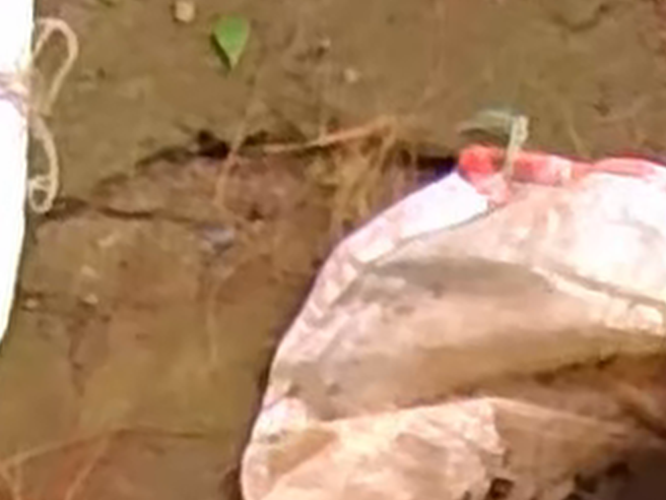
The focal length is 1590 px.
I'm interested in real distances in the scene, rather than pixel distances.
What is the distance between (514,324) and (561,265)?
0.031 metres

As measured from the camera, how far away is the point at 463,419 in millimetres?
613

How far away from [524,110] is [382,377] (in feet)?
0.474

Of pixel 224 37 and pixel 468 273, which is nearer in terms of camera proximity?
pixel 468 273

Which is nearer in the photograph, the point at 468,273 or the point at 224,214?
the point at 468,273

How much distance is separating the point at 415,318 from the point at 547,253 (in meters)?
0.060

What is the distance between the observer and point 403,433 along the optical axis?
61.0 cm

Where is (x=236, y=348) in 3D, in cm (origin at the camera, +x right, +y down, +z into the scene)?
(-4.0, 4.1, 66.7)

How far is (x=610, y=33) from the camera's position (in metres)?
0.717

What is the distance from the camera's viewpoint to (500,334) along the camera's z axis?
63.2 centimetres

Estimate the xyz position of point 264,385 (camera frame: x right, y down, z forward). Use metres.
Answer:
(-0.027, 0.055, 0.646)

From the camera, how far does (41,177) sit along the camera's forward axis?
2.078 feet

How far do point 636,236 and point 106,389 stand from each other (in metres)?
0.227

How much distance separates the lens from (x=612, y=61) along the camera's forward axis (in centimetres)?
70.9

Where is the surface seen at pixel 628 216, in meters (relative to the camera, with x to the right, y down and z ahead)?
(0.121, -0.014, 0.648)

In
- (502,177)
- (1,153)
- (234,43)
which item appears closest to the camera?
(1,153)

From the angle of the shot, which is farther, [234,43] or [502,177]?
[234,43]

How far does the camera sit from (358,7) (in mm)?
755

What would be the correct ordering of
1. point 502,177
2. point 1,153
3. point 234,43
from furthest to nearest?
point 234,43
point 502,177
point 1,153

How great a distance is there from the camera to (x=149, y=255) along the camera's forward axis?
2.324 ft

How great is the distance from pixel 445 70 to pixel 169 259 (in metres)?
0.149

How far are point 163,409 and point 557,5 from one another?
259mm

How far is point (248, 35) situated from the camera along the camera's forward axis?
763 mm
